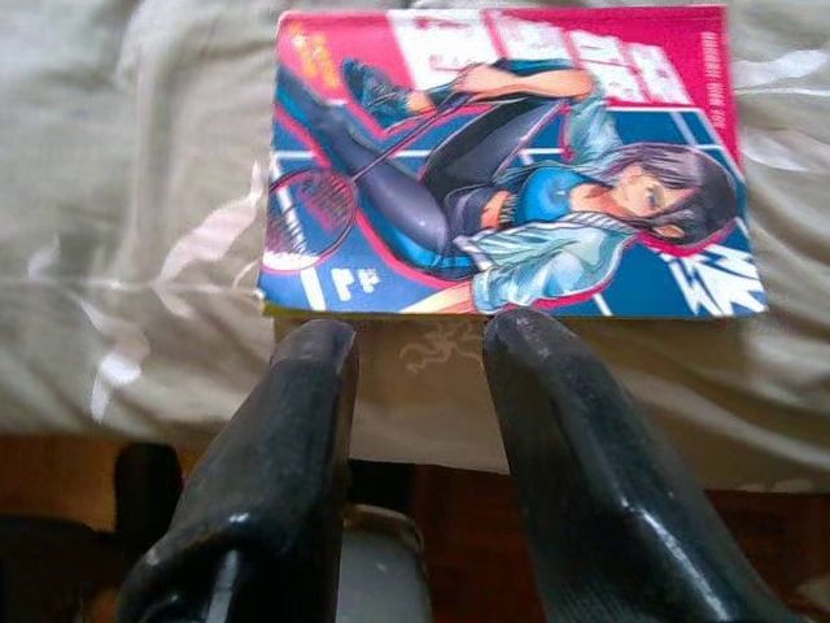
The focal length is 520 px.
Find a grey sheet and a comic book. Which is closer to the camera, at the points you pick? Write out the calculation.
Grey sheet: pixel (136, 103), depth ≈ 26.6 cm
Comic book: pixel (474, 161), depth ≈ 24.1 cm
Compare the depths: 24.1 < 26.6
Closer: comic book
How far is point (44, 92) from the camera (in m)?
0.27
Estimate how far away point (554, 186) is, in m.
0.24
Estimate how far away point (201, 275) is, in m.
0.26
